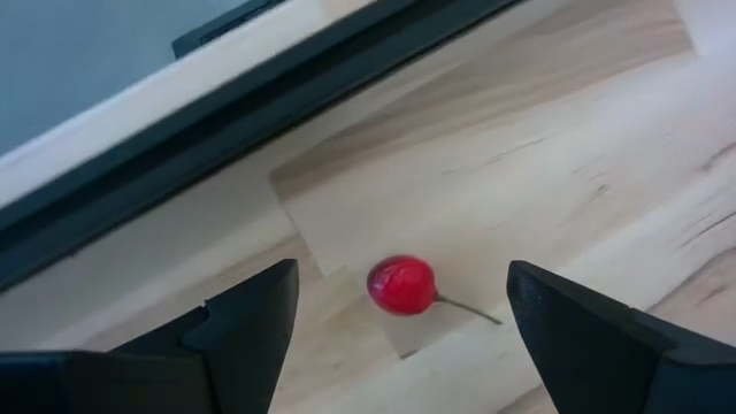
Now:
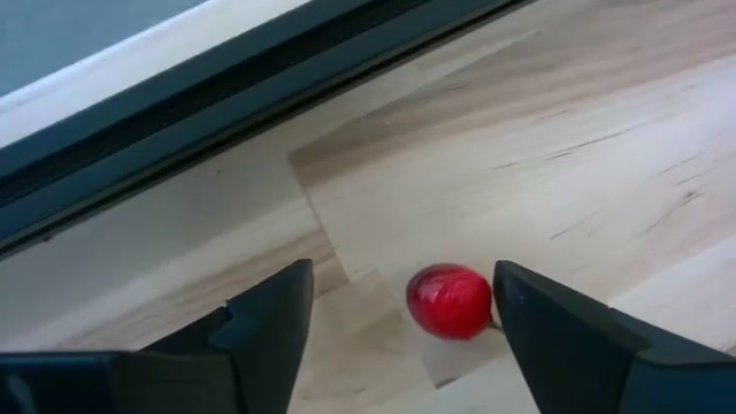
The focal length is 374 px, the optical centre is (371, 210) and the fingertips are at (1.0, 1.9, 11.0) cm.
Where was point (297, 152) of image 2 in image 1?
[276, 171]
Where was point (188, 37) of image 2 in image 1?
[180, 84]
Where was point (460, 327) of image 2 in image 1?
[411, 305]
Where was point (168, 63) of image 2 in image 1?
[165, 108]
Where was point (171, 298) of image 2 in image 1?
[179, 297]
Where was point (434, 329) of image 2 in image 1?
[390, 308]
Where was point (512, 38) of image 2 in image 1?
[446, 67]
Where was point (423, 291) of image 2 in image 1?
[380, 279]
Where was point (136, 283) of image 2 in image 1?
[146, 287]
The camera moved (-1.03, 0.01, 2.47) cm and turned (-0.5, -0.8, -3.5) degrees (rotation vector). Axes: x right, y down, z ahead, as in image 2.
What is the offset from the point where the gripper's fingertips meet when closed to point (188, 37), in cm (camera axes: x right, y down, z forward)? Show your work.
In image 1: (180, 84)
Lens distortion: small
With the camera's turn undone = (180, 84) rotated by (0.5, 0.8, 3.5) degrees = (194, 70)
Disparity in y = 70 - 37 = 33 px
Pixels from centre = 70 - 210 = -140 px
Depth = (focal length · move down - pixels from centre · move ahead) / disparity = (374 · 0.01 - (-140) · 2.47) / 33 = (3.74 - (-345.8)) / 33 = 349.54 / 33 = 10.6 cm
Right of the camera = (x - centre x) · depth / focal length = (188 - 371) · 10.6 / 374 = -5.2 cm
Down from the camera = (y - centre y) · depth / focal length = (37 - 210) · 10.6 / 374 = -4.9 cm
From the fingertips = (right, down, depth) - fingertips = (-5.2, -4.9, 10.6) - (1.0, 1.9, 11.0) = (-6.2, -6.8, -0.4) cm
Would closing now pinch that exact spot? no
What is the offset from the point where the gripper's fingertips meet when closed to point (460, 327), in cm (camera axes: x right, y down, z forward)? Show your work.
In image 1: (411, 305)
Lens distortion: small
With the camera's turn undone = (411, 305) rotated by (0.5, 0.8, 3.5) degrees = (410, 304)
Disparity in x = 410 - 460 = -50 px
Pixels from centre = 410 - 371 = 39 px
Depth = (focal length · move right - pixels from centre · move ahead) / disparity = (374 · (-1.03) - 39 · 2.47) / (-50) = (-385.22 - 96.33) / (-50) = -481.55 / (-50) = 9.6 cm
Right of the camera = (x - centre x) · depth / focal length = (460 - 371) · 9.6 / 374 = 2.3 cm
Down from the camera = (y - centre y) · depth / focal length = (327 - 210) · 9.6 / 374 = 3.0 cm
From the fingertips = (right, down, depth) - fingertips = (2.3, 3.0, 9.6) - (1.0, 1.9, 11.0) = (1.3, 1.1, -1.4) cm
Would closing now pinch that exact spot? yes
